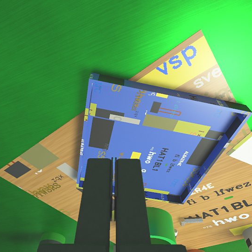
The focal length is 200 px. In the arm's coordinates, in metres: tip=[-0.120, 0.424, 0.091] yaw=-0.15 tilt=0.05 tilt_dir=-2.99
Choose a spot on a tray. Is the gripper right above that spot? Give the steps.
Tray: at (157, 133)
Going straight down, the gripper lands at: (120, 87)
Offset right in the image ≈ 0.046 m
Offset up in the image ≈ -0.066 m
Image right, in the arm's axes = (cos(yaw), sin(yaw)) = (cos(-0.15), sin(-0.15)) = (0.989, -0.149)
Image up, in the arm's axes = (-sin(yaw), cos(yaw)) = (0.149, 0.989)
Move = offset right * image right + offset up * image up = 0.046 * (0.989, -0.149) + (-0.066) * (0.149, 0.989) = (0.036, -0.072) m
Target = tip + move = (-0.120, 0.424) + (0.036, -0.072) = (-0.084, 0.352) m
Distance to move = sqrt(0.036^2 + (-0.072)^2) = 0.080 m
Lined up (within 0.02 m)? 0.080 >= 0.02, so no
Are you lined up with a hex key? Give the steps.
Hex key: at (190, 220)
Going straight down, the gripper lands at: (120, 87)
Offset right in the image ≈ 0.135 m
Offset up in the image ≈ -0.264 m
Image right, in the arm's axes = (cos(yaw), sin(yaw)) = (cos(-0.15), sin(-0.15)) = (0.989, -0.149)
Image up, in the arm's axes = (-sin(yaw), cos(yaw)) = (0.149, 0.989)
Move = offset right * image right + offset up * image up = 0.135 * (0.989, -0.149) + (-0.264) * (0.149, 0.989) = (0.094, -0.281) m
Target = tip + move = (-0.120, 0.424) + (0.094, -0.281) = (-0.026, 0.143) m
Distance to move = sqrt(0.094^2 + (-0.281)^2) = 0.296 m
Lined up (within 0.02 m)? 0.296 >= 0.02, so no
